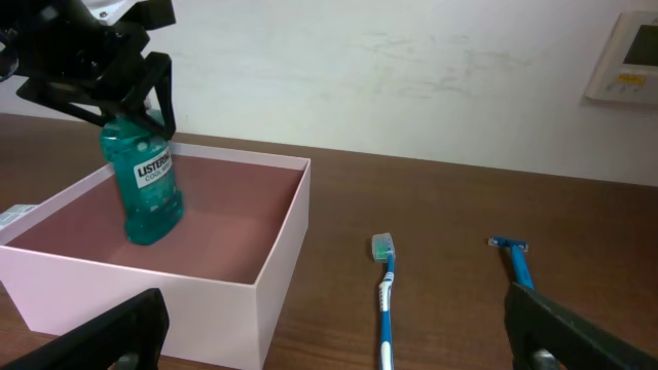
Which way is the toothbrush from the fingertips, left or right, and how far (millimetres)? To line the gripper up with the toothbrush, it needs to move 62 millimeters to the right.
Side offset from my fingertips to the teal mouthwash bottle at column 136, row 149 (millimetres)? The lateral shift required before the jaws line up with the teal mouthwash bottle is 179 millimeters to the left.
What is the depth gap between the gripper fingertips and the teal mouthwash bottle, along the approach direction only (millimetres)? Along the gripper's pointing direction, the teal mouthwash bottle lies ahead of the fingertips by 222 millimeters.
How far forward is the toothbrush, measured from the fingertips along where the gripper points (millimetres)? The along-axis distance from the fingertips to the toothbrush works out to 243 millimeters.
